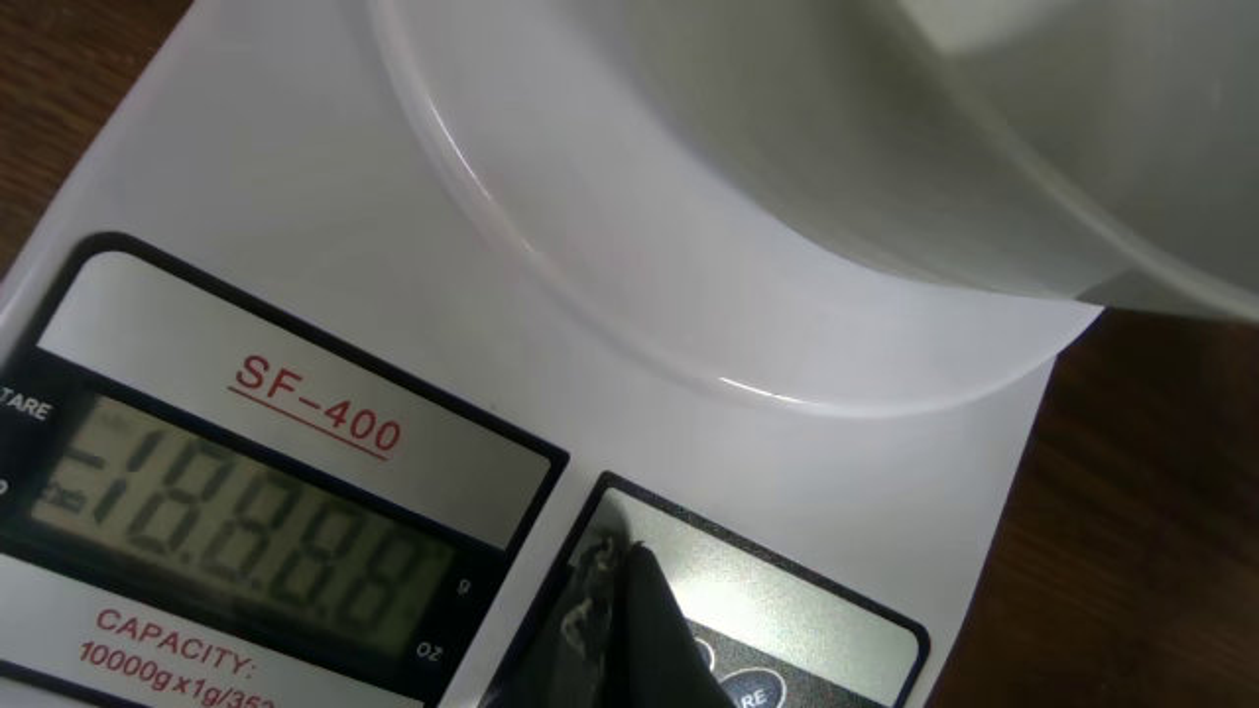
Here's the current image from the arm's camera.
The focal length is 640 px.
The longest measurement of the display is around 5.0 centimetres.
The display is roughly 1.8 centimetres across.
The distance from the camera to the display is 8.4 centimetres.
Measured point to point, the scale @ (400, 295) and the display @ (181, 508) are 4.0 centimetres apart.
